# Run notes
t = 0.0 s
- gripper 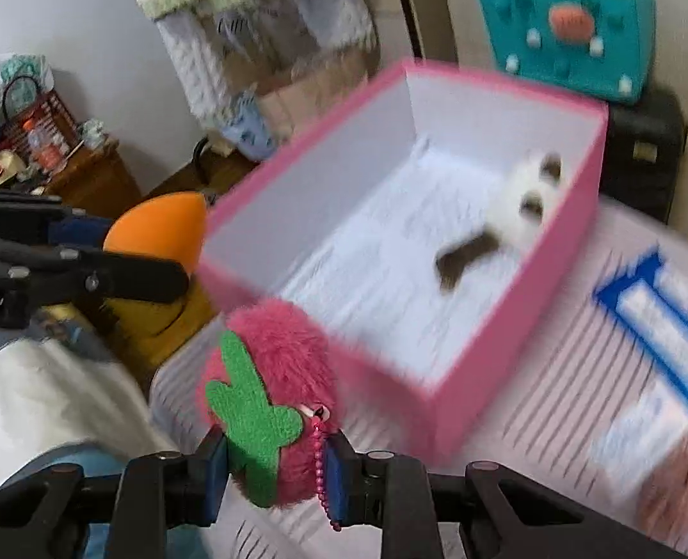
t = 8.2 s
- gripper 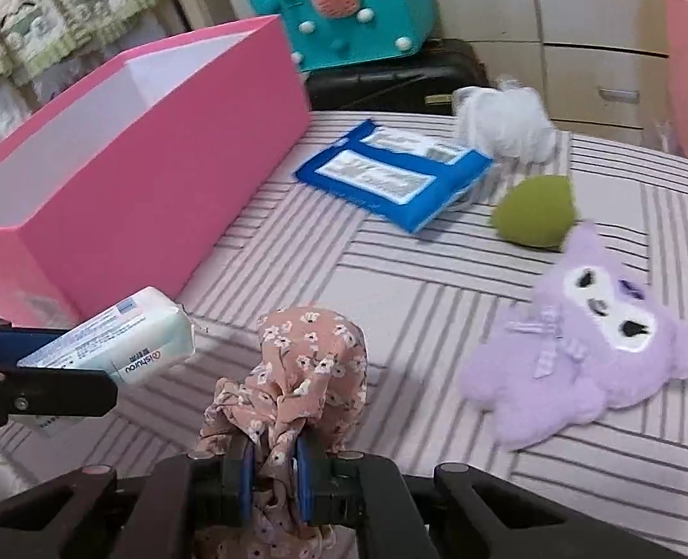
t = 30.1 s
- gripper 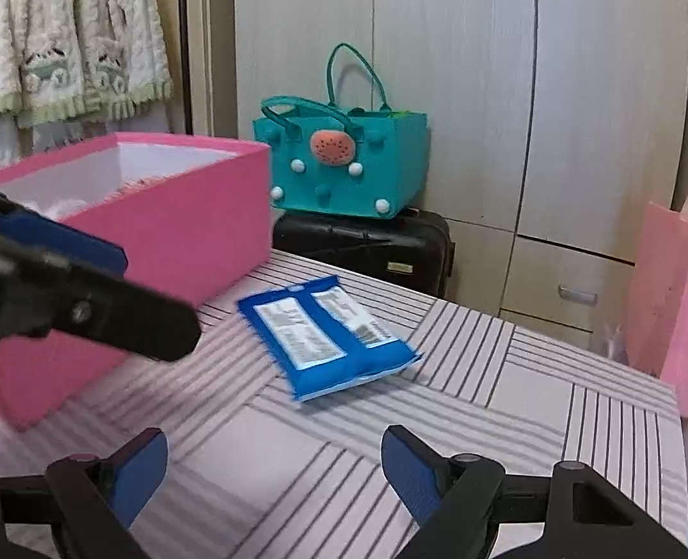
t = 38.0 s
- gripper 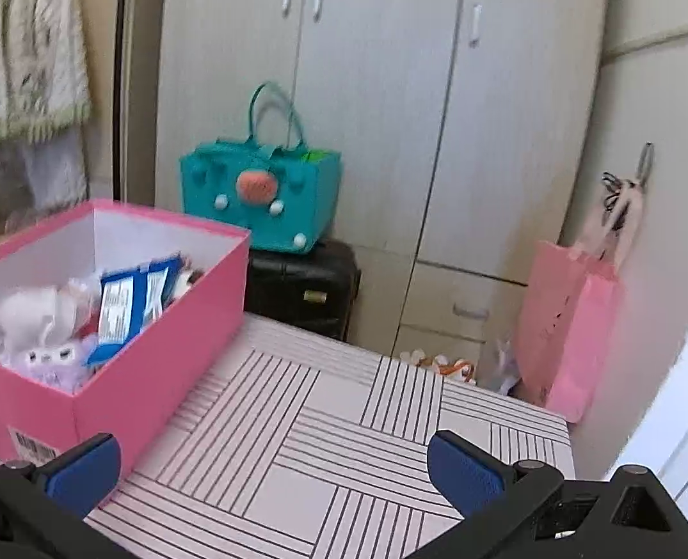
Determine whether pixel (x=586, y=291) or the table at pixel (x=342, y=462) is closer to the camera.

The table at pixel (x=342, y=462).

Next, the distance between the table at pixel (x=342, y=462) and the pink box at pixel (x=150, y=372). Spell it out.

Seventeen centimetres.

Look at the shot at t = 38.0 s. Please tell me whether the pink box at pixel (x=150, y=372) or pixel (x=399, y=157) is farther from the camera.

Pixel (x=399, y=157).

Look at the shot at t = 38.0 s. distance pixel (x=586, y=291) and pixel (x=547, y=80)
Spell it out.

Fifty-six centimetres.

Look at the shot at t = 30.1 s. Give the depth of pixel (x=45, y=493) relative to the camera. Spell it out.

Seven centimetres.

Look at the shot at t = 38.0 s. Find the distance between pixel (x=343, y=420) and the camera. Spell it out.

Forty-one centimetres.

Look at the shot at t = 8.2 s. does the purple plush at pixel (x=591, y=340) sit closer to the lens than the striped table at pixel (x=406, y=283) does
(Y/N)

Y.

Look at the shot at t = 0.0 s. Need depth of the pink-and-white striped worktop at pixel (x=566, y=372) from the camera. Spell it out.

Thirty-one centimetres.

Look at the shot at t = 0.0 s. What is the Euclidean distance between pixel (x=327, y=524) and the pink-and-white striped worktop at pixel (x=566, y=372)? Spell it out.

Nineteen centimetres.

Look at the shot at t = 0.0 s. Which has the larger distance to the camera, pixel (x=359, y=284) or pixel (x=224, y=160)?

Pixel (x=224, y=160).

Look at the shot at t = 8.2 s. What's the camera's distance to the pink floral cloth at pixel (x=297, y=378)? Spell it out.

Thirteen centimetres.

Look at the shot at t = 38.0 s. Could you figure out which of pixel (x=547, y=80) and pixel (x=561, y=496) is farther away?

Pixel (x=547, y=80).

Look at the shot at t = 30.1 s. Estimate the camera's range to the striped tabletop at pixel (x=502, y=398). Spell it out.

Twenty-nine centimetres.

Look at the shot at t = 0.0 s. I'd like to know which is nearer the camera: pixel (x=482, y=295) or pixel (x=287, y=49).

Pixel (x=482, y=295).

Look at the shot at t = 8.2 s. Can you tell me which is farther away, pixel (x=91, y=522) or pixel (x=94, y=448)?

Pixel (x=94, y=448).

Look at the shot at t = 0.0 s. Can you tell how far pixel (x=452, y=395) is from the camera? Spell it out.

Twenty-three centimetres.

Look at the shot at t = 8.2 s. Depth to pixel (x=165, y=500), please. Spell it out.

Seven centimetres.

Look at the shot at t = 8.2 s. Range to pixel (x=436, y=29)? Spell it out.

Ninety-four centimetres.

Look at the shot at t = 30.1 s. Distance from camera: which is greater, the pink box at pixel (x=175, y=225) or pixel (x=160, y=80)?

Pixel (x=160, y=80).

